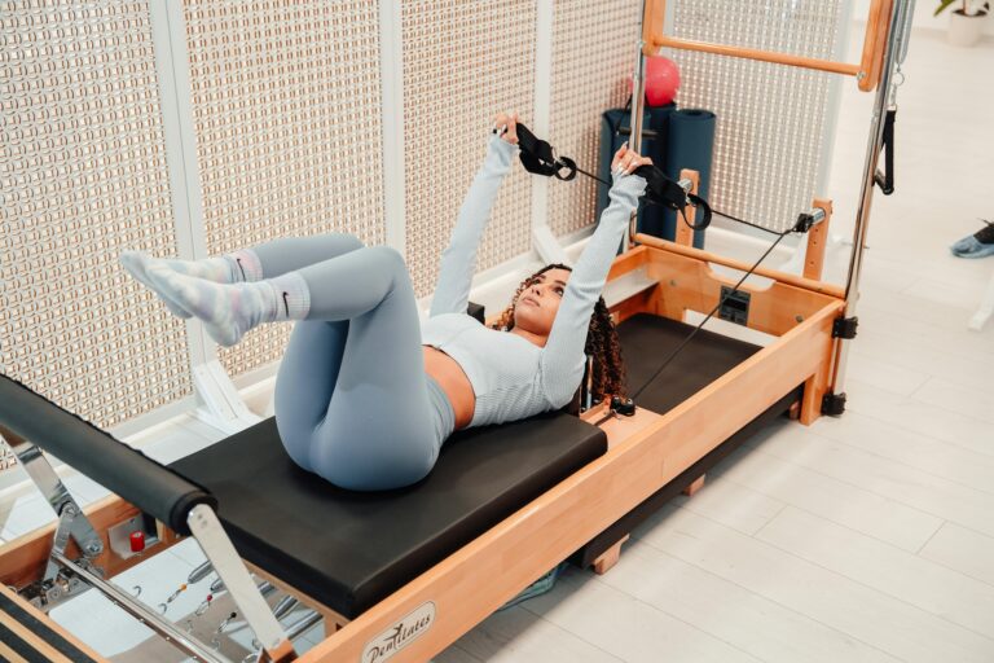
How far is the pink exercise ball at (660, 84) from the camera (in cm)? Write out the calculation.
Endpoints: (661, 55), (661, 107)
Physical size: about 21.5 cm
Apparent size = 107 - 55 = 52 px
Focal length: about 1120 px
Distance from the camera = focal length * physical size / apparent size = 1120 * 21.5 / 52 = 463.1 cm
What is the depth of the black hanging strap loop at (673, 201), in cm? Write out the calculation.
Endpoints: (633, 171), (711, 218)
Physical size: about 22.3 cm
Apparent size = sqrt((711 - 633)^2 + (218 - 171)^2) = 91 px
Distance from the camera = focal length * physical size / apparent size = 1120 * 22.3 / 91 = 274.5 cm
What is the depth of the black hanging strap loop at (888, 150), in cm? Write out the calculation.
Endpoints: (886, 110), (885, 195)
Physical size: about 24.4 cm
Apparent size = sqrt((886 - 885)^2 + (195 - 110)^2) = 85 px
Distance from the camera = focal length * physical size / apparent size = 1120 * 24.4 / 85 = 321.5 cm
